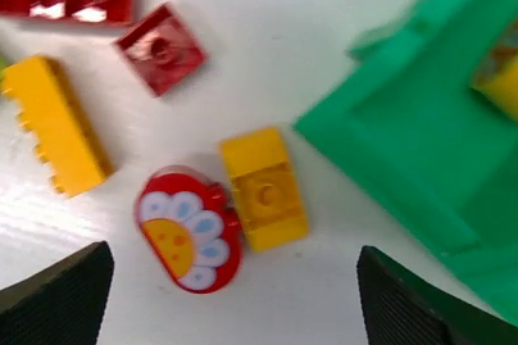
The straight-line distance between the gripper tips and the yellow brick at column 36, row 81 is 5.2 in.
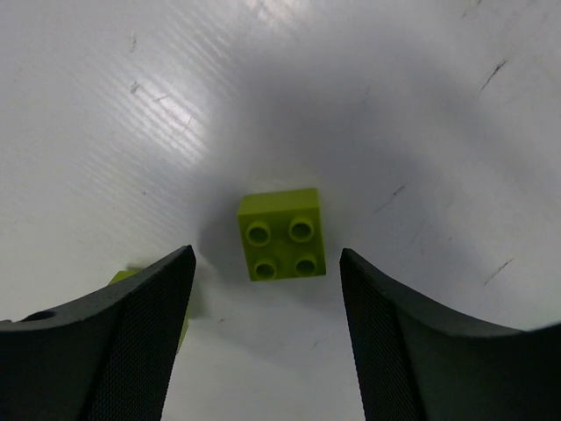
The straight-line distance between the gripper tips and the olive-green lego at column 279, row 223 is 1.1 in.
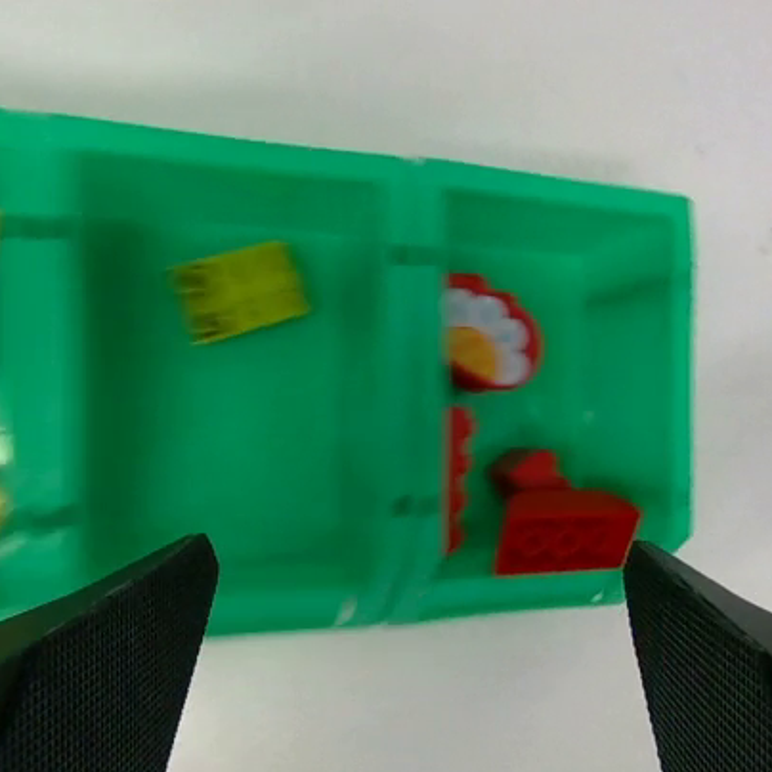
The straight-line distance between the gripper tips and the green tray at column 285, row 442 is 7.4 in.
